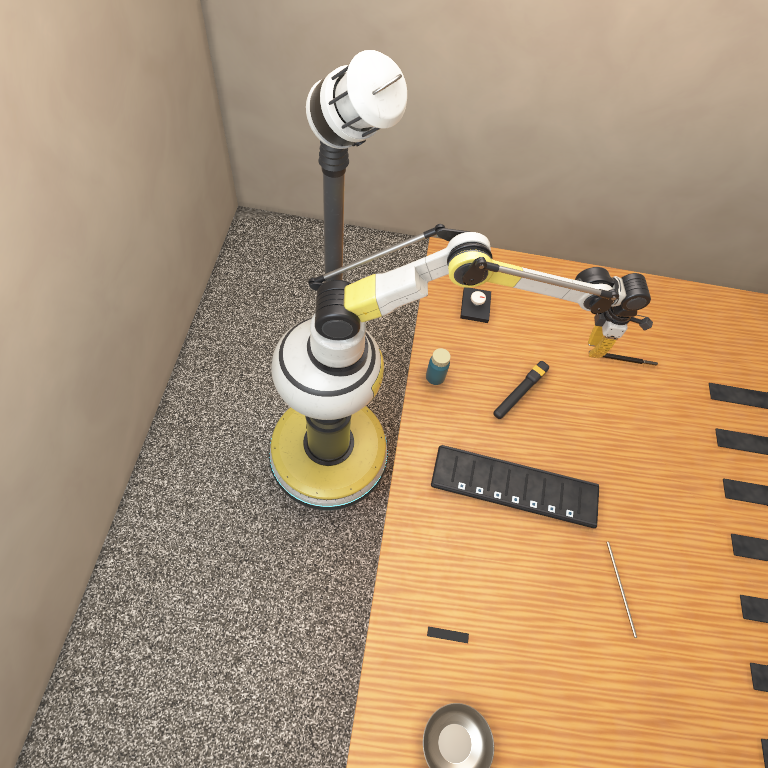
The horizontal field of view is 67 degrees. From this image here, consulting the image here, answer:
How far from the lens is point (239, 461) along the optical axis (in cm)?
249.4

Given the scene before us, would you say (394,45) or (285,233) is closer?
(394,45)

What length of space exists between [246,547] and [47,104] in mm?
1624

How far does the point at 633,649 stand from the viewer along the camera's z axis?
5.112 feet

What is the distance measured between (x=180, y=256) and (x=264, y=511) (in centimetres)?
116.0

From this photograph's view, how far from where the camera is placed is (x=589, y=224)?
9.727 feet

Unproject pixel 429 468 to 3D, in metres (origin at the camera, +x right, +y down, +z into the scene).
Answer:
(0.138, 0.256, 1.771)

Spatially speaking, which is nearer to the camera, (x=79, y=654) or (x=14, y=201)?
(x=14, y=201)

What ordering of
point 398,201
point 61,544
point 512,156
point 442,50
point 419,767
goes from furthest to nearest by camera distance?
point 398,201, point 512,156, point 442,50, point 61,544, point 419,767

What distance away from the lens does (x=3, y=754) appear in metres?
1.833

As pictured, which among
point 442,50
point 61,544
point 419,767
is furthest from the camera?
point 442,50

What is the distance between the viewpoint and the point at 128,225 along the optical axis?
6.710 ft

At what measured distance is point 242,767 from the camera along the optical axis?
1.959 m

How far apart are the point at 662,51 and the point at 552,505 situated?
69.77 inches

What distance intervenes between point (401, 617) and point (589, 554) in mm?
572

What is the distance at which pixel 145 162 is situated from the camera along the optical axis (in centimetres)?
208.9

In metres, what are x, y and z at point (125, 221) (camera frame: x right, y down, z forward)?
(-0.893, -0.561, 2.020)

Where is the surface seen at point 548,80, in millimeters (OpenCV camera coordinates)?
(666, -1229, 2367)

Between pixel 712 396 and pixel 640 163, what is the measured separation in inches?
48.14

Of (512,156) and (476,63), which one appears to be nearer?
(476,63)

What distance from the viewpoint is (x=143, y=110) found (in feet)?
6.599

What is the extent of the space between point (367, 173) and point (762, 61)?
5.473 feet

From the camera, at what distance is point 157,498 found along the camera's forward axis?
94.03 inches
